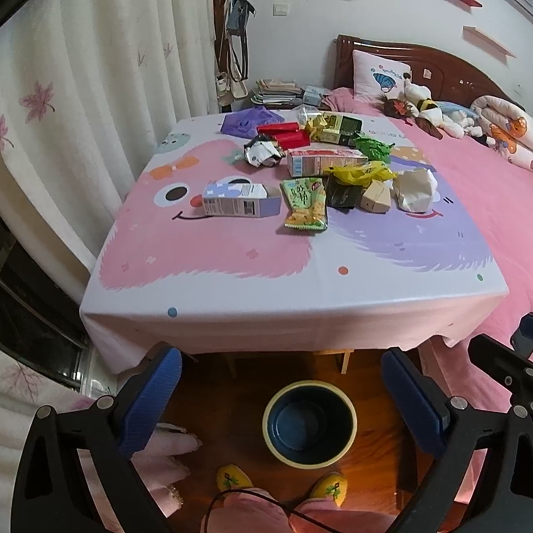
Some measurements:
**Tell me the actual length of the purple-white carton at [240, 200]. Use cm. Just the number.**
11.4

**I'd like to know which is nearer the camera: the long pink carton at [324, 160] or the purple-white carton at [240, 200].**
purple-white carton

